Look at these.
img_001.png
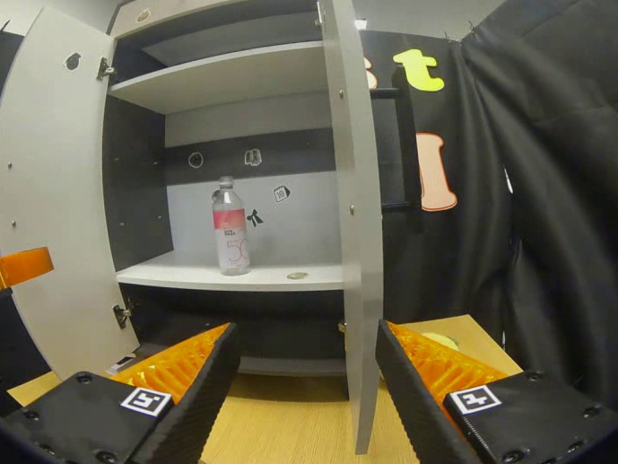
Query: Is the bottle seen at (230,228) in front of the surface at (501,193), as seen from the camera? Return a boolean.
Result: true
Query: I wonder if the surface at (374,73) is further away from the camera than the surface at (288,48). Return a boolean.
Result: true
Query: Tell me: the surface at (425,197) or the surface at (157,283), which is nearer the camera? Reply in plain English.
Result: Going with the surface at (157,283).
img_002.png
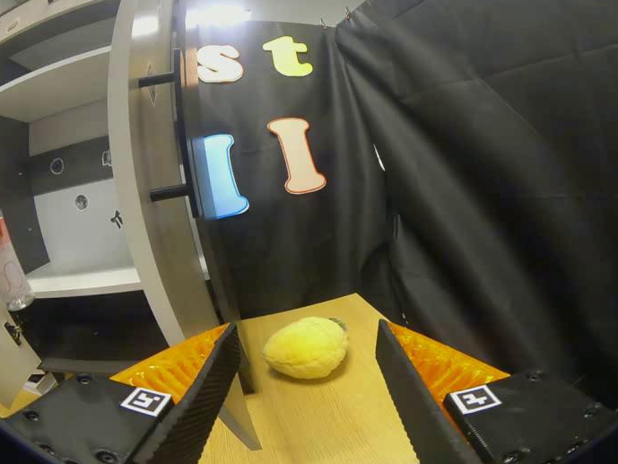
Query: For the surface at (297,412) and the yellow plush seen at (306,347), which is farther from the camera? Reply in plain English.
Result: The more distant is the yellow plush seen at (306,347).
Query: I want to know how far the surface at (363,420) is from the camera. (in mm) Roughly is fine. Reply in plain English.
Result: Around 401 millimetres.
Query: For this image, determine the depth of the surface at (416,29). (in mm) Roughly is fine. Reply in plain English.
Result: Roughly 660 millimetres from the viewpoint.
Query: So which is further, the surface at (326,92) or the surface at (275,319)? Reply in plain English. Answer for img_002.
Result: Probably the surface at (326,92).
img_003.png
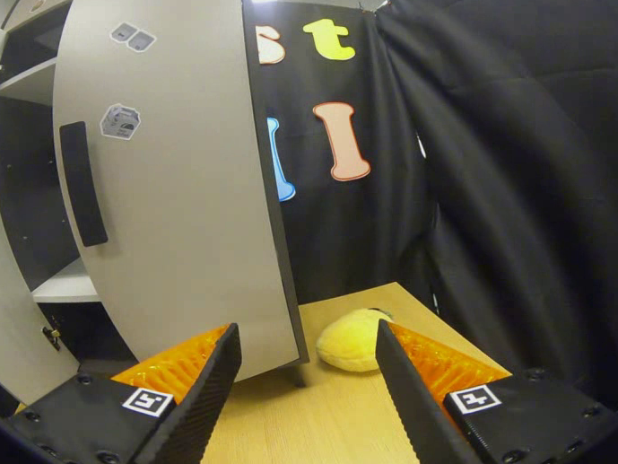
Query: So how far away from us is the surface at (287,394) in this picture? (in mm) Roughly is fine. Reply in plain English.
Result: The camera is 505 millimetres from the surface at (287,394).
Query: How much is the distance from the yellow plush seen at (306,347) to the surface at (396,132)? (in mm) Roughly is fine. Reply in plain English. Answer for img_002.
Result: I get 808 millimetres.
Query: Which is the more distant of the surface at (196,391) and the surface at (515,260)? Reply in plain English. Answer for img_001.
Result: The surface at (515,260), I'd say.
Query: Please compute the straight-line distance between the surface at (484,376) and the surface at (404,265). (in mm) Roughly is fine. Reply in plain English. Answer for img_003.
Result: Just about 1012 millimetres.
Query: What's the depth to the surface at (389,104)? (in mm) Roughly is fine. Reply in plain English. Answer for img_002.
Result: 916 millimetres from the camera.
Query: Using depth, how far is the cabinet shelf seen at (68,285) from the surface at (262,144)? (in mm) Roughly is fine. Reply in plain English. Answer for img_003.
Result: Estimated: 437 millimetres.
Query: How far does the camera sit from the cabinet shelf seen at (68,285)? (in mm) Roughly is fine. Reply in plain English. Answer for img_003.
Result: 365 millimetres from the camera.
